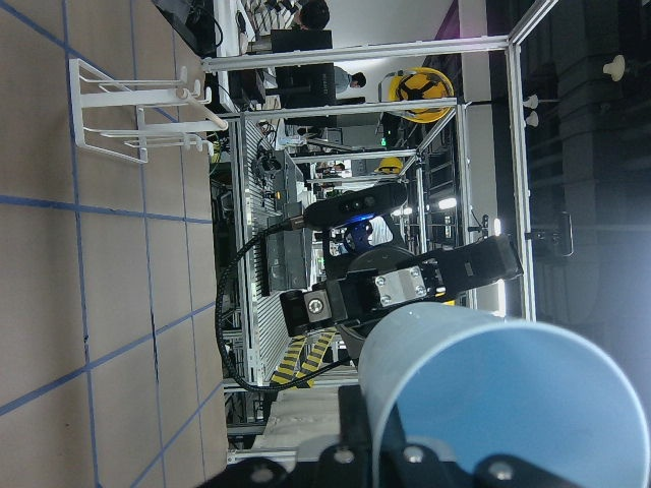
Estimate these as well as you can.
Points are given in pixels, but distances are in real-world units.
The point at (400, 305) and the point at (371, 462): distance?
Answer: Roughly 17.6 centimetres.
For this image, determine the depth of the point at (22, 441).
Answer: Roughly 55.6 centimetres.
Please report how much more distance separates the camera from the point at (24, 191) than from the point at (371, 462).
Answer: Roughly 46.8 centimetres.
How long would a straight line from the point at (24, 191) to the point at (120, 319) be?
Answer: Roughly 29.9 centimetres.
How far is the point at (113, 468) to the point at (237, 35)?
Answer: Roughly 198.7 centimetres.
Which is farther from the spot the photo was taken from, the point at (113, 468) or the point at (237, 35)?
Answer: The point at (237, 35).
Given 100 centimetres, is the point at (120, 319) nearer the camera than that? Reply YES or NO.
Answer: YES.
